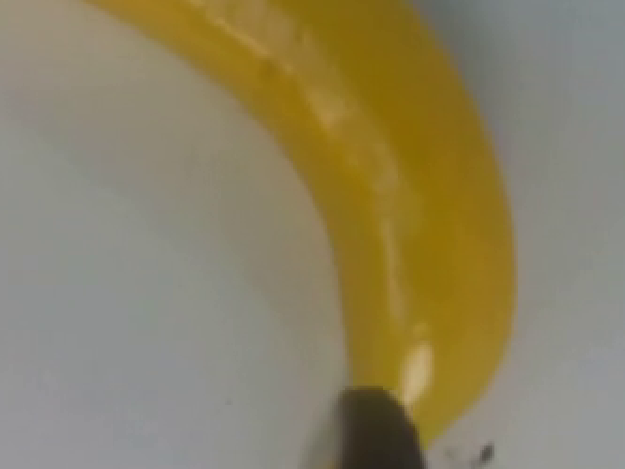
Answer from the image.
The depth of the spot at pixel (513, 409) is 28 cm.
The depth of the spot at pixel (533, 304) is 28 cm.
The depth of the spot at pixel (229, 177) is 26 cm.
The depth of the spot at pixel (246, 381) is 25 cm.
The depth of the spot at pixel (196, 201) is 25 cm.
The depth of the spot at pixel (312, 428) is 25 cm.
